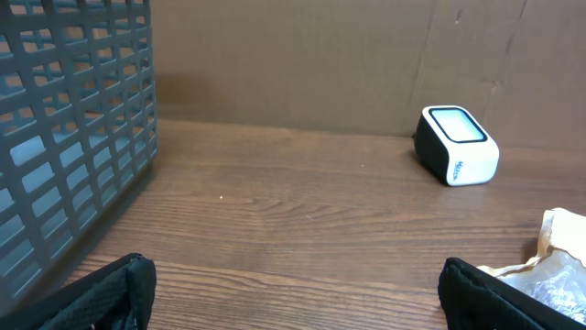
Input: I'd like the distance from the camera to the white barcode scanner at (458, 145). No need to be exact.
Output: 44 cm.
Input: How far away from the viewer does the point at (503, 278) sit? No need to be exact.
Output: 26 cm.
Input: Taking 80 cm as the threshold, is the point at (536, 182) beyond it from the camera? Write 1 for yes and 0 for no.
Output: 0
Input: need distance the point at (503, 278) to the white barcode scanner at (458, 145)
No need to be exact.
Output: 23 cm.
